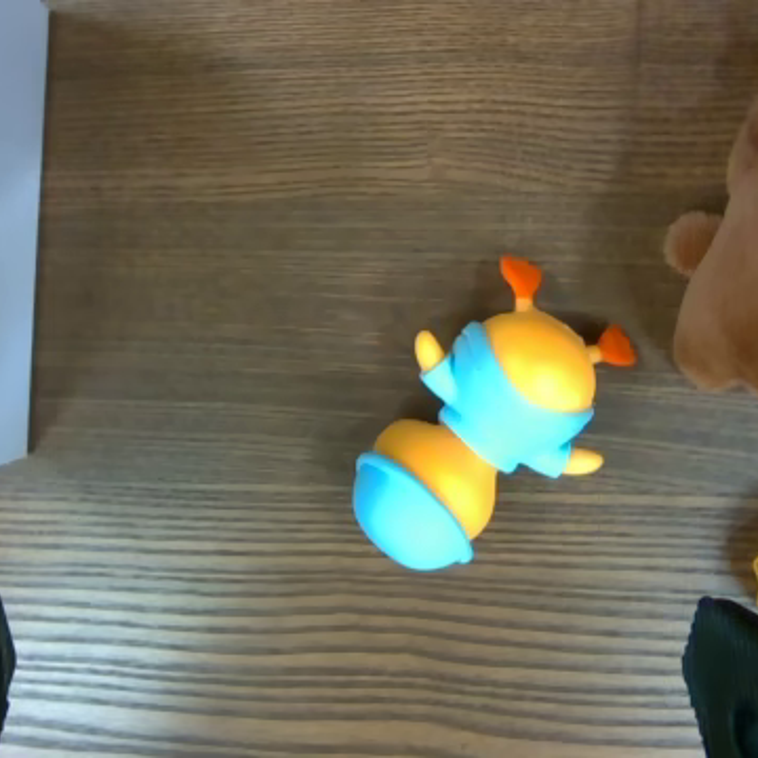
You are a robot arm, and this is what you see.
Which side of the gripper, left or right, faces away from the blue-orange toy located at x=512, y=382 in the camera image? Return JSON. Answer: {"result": "left"}
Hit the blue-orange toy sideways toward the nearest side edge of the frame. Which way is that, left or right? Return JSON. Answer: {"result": "right"}
